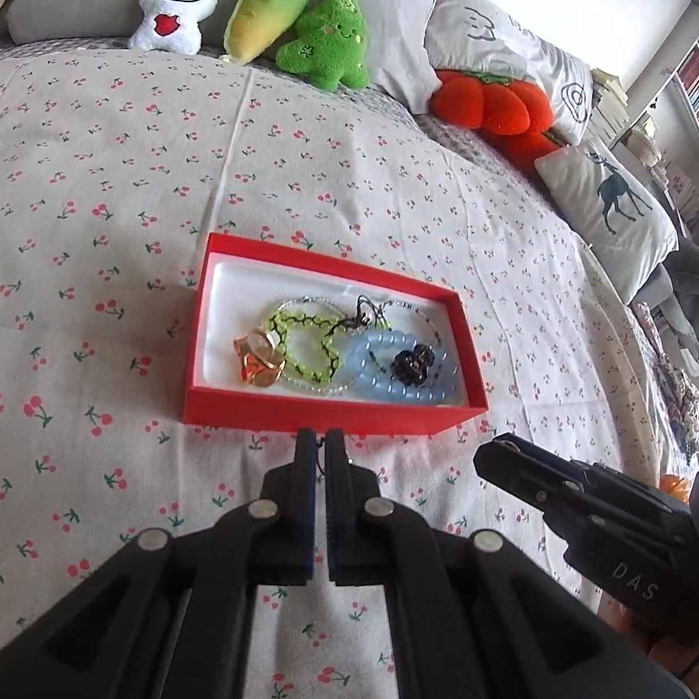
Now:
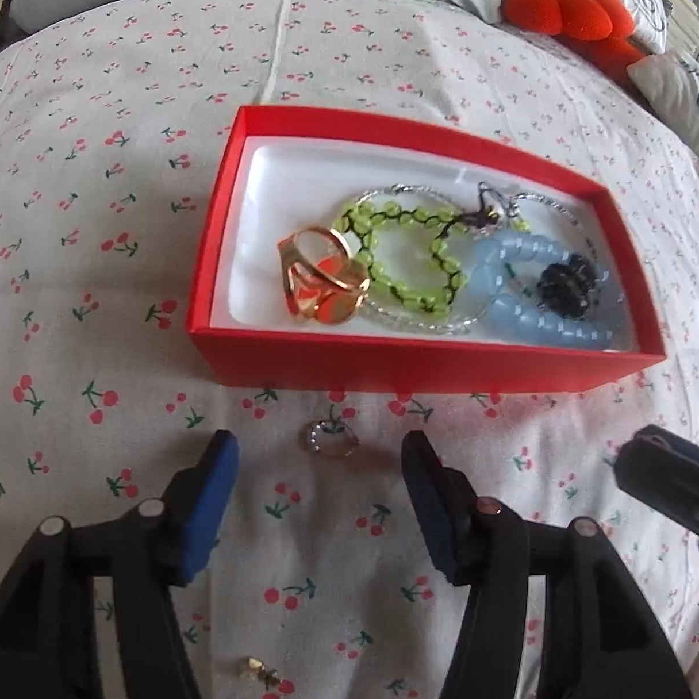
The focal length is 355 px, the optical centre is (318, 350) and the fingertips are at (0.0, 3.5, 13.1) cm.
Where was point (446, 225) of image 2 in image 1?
[333, 327]
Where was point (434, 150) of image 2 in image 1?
[331, 272]
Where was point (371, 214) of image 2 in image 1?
[286, 318]
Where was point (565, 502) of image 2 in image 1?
[416, 508]
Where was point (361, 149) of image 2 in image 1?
[285, 270]
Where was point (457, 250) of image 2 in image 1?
[337, 344]
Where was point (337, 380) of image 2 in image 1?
[264, 422]
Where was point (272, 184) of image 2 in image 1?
[226, 290]
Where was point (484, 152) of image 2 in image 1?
[365, 274]
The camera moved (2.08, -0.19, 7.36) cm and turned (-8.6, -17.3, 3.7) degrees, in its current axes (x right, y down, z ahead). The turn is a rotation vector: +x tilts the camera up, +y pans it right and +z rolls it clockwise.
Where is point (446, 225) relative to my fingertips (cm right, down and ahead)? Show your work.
Same point in image 1: (333, 327)
Lens distortion: too large to triangulate
Depth by eye ≈ 11.4 cm
Right of the camera ≈ 4.6 cm
Down from the camera ≈ -4.4 cm
Offset = (right, down, depth) − fingertips = (4.6, -4.4, 11.4) − (0.0, 3.5, 13.1) = (4.6, -7.9, -1.7) cm
If I closed now, would that point be between the fingertips? no
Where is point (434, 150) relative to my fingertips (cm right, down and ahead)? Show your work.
Same point in image 1: (331, 272)
Lens distortion: too large to triangulate
Depth by eye ≈ 12.1 cm
Right of the camera ≈ 4.7 cm
Down from the camera ≈ -8.1 cm
Offset = (right, down, depth) − fingertips = (4.7, -8.1, 12.1) − (0.0, 3.5, 13.1) = (4.7, -11.6, -1.0) cm
If I closed now, would that point be between the fingertips? no
